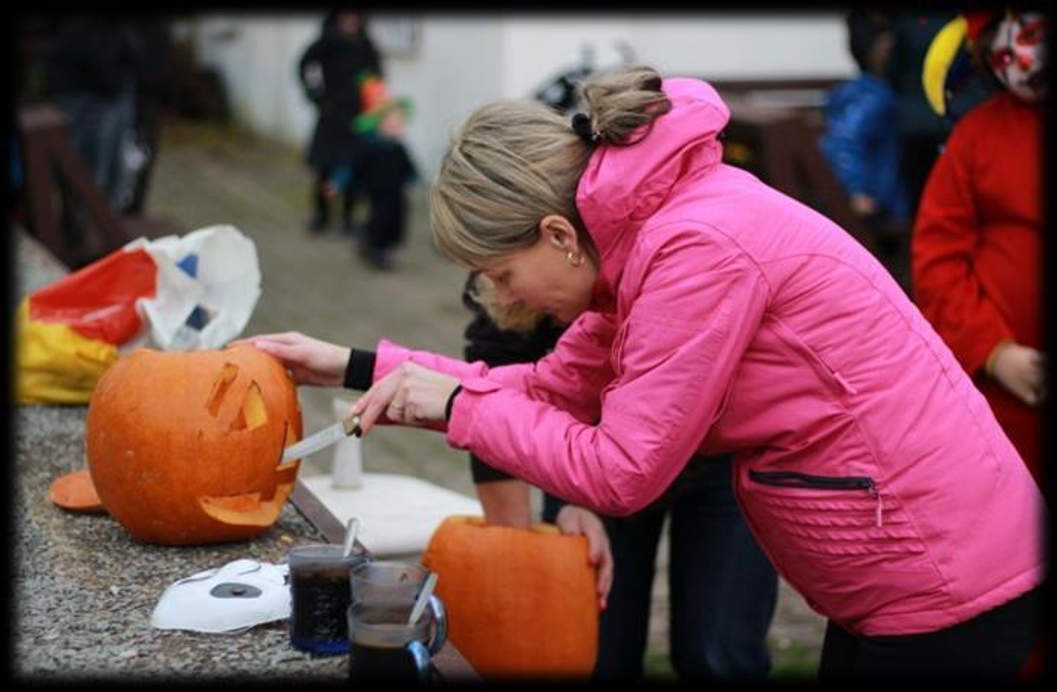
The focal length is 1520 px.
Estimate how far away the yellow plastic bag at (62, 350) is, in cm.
377.1
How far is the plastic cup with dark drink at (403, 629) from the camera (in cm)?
220.3
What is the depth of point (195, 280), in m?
3.545
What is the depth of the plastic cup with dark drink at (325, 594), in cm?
237.7
